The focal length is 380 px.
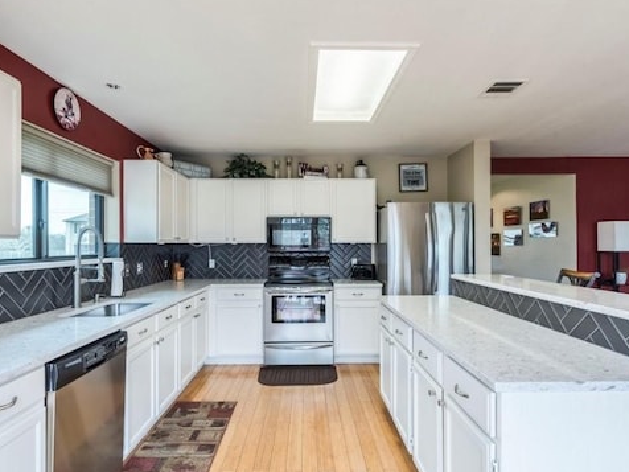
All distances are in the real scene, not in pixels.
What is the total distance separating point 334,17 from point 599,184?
5128 millimetres

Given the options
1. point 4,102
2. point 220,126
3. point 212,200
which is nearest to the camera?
point 4,102

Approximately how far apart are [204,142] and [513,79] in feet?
9.69

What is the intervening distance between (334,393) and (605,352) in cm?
229

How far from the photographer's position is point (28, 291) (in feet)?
7.42

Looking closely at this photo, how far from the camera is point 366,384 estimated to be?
3643 millimetres

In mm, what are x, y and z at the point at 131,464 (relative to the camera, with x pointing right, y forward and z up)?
(-1123, 2338, -1399)

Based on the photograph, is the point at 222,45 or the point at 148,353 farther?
the point at 148,353

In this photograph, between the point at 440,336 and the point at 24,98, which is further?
the point at 24,98

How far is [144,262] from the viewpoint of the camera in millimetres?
3903

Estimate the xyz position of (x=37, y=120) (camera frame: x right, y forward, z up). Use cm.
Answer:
(-173, 234, 72)

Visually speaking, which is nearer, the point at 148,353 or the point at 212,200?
the point at 148,353

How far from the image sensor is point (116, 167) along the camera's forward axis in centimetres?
338

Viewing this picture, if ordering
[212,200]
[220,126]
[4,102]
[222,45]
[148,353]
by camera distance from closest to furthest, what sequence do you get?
[4,102], [222,45], [148,353], [220,126], [212,200]

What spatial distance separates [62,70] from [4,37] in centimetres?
39

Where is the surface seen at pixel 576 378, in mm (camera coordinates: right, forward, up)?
(882, 1309, -480)

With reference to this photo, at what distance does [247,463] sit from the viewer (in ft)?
7.82

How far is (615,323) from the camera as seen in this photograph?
161 centimetres

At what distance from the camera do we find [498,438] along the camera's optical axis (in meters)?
1.28

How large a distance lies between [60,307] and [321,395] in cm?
217

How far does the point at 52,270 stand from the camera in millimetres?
2474

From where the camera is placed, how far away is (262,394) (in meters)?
3.41

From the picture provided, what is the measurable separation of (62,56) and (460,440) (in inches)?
111
